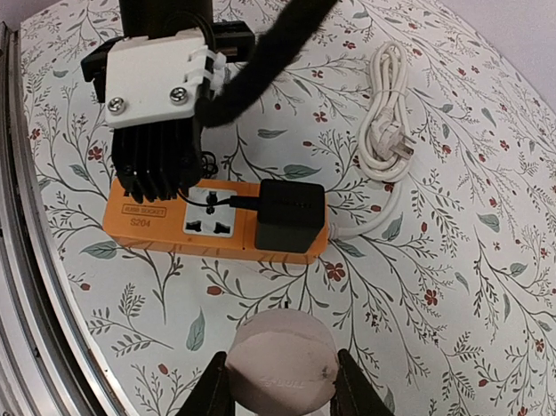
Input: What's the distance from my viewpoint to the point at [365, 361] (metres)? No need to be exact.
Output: 0.20
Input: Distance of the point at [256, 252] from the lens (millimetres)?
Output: 199
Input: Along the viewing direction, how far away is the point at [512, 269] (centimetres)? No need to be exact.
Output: 24
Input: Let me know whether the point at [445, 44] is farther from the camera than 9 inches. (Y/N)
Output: Y
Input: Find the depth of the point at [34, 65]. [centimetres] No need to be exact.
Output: 28
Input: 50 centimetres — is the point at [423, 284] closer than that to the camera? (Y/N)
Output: Y
